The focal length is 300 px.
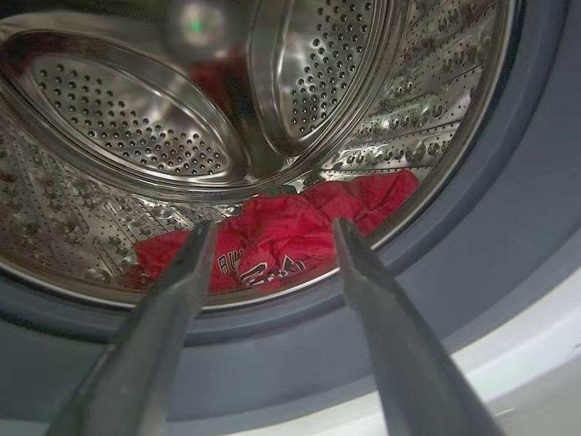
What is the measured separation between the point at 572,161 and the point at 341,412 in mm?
219

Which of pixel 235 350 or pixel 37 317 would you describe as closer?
pixel 37 317

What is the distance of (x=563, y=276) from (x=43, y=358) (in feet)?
0.854

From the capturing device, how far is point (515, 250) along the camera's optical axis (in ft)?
0.555

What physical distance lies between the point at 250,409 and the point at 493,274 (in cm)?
16.7

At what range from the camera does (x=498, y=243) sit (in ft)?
0.587

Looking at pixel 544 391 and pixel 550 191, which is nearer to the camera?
pixel 550 191

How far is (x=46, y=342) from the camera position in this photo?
0.498 feet

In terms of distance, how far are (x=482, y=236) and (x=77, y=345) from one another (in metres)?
0.247

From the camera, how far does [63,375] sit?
146 millimetres

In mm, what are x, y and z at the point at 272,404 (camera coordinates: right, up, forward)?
(-12, -117, 189)

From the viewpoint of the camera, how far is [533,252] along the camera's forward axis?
0.526ft

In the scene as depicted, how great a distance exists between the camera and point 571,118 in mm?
147

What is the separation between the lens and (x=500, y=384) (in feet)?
0.739

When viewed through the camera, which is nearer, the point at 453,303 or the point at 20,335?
the point at 20,335

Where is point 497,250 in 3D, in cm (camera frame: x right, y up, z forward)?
(12.1, -1.9, 17.9)

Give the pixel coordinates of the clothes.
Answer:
(287, 238)

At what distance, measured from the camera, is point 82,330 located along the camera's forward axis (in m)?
0.170
